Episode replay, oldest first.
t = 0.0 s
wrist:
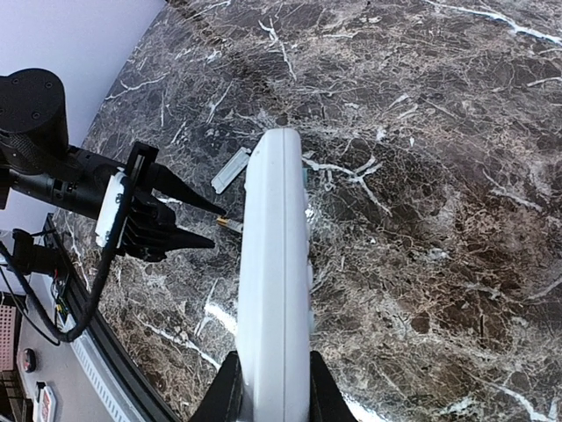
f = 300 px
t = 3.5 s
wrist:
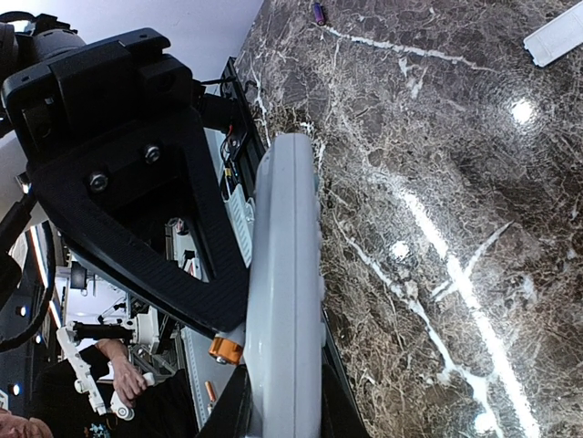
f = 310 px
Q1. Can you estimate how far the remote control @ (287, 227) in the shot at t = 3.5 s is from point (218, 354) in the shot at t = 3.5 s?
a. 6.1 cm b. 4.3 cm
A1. b

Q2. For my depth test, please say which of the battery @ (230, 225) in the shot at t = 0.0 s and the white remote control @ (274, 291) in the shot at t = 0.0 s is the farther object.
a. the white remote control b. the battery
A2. b

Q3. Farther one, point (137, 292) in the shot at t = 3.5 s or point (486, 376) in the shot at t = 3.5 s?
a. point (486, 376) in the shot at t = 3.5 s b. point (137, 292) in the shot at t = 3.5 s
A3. a

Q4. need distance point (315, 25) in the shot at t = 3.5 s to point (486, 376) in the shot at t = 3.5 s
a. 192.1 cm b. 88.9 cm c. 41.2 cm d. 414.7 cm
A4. c

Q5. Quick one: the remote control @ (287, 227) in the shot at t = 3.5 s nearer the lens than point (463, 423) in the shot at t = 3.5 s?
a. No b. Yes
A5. b

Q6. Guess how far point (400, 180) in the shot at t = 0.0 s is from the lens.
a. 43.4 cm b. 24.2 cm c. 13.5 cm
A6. b

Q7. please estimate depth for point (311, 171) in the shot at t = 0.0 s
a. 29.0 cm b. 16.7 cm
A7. a

